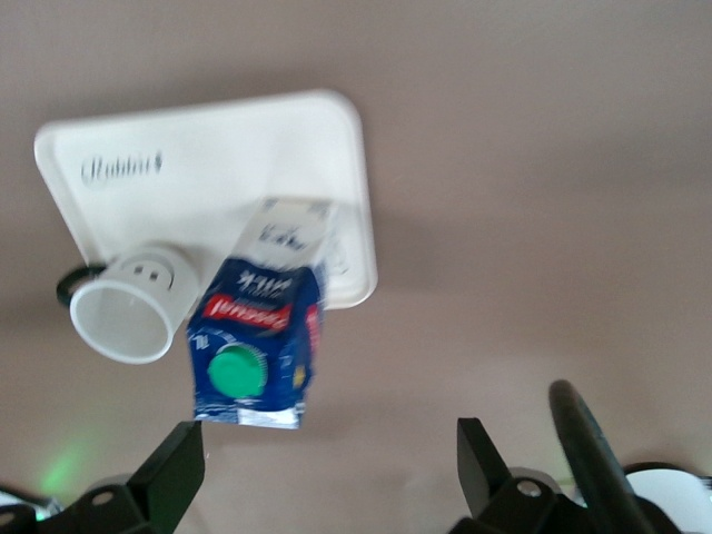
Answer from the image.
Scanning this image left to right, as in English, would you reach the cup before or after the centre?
before
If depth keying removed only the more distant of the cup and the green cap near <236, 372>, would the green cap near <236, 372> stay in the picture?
yes
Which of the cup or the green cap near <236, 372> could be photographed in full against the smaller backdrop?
the green cap
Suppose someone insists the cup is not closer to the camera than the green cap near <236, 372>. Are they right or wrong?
right
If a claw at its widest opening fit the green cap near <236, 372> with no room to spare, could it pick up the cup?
no
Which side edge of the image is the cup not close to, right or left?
right
